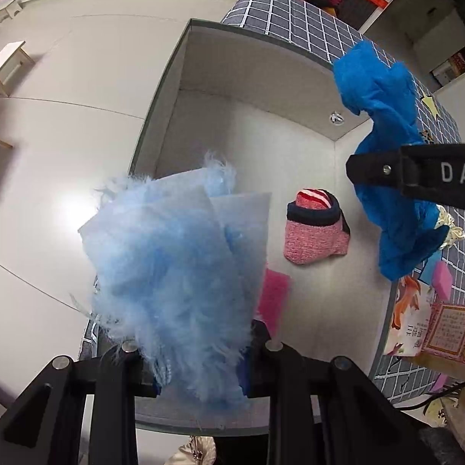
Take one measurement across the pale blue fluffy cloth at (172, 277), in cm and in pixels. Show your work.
True size: about 6.3 cm
Opposite edges: (92, 263), (259, 293)
Size in the image = sqrt((259 - 92)^2 + (293 - 263)^2) = 170 px
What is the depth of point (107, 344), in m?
0.10
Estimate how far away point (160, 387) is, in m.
0.07
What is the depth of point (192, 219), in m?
0.07
